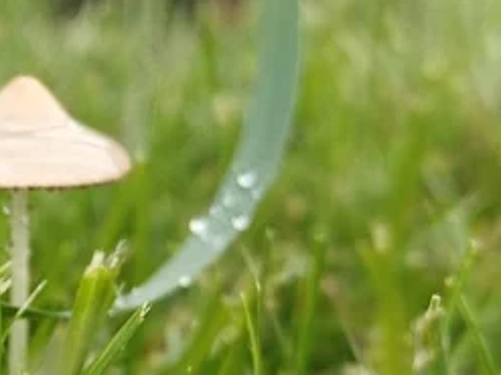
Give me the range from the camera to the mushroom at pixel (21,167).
16.2 cm.
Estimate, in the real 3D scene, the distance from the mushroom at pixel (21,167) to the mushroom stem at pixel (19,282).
1.1 cm.
